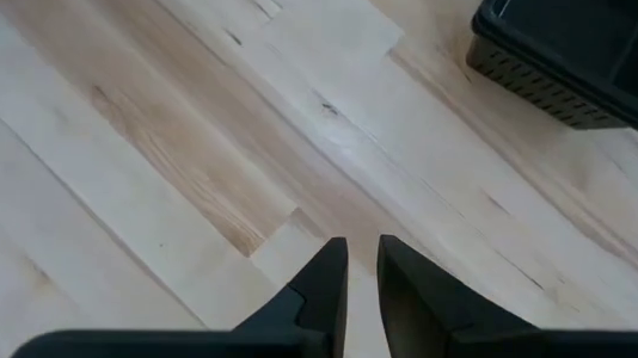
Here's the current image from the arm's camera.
**Distance from pixel x=500, y=74 to the black basket at x=590, y=42? Roughly is fine.**
0.08 m

**Estimate how far from the lens pixel x=326, y=90 is. Roughly is fine.**
0.25 m

**Of pixel x=385, y=281 and the black basket at x=590, y=42, is the latter farther from the camera? Answer yes or no.**
yes

**What distance is pixel x=262, y=301 from the camera at? Roughly is fine.**
0.23 m

**Straight-line distance, pixel x=262, y=301 to pixel x=372, y=51? Roughly is fine.**
0.17 m

**How far from the camera would you say pixel x=500, y=74 is? Roughly is fine.**
0.24 m

